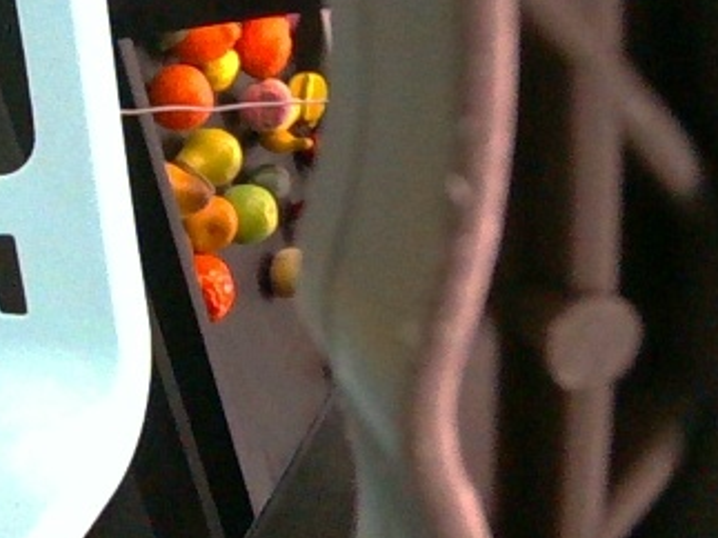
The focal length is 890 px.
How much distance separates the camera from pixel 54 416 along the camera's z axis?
0.766 ft

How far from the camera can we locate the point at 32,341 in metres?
0.247

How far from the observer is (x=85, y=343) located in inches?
9.44

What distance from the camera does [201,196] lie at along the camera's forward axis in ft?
3.092

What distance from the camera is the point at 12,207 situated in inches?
8.98

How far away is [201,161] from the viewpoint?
1.000 metres

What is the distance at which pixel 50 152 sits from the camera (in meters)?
0.216
